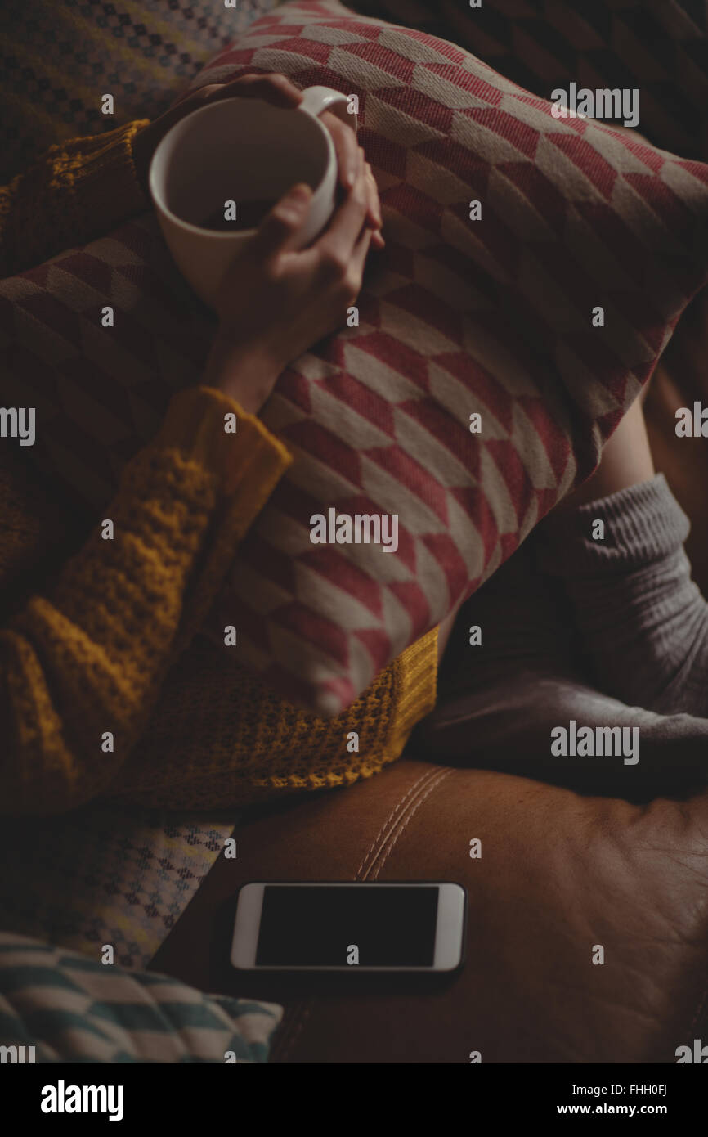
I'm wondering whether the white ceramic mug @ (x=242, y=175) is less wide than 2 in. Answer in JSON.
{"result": false}
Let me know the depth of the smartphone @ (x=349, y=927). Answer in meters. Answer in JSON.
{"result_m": 0.653}
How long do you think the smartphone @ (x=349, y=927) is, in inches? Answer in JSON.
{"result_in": 5.5}
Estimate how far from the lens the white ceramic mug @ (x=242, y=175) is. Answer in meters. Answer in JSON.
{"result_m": 0.571}
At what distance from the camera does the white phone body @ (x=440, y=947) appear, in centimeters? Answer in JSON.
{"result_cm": 63.3}
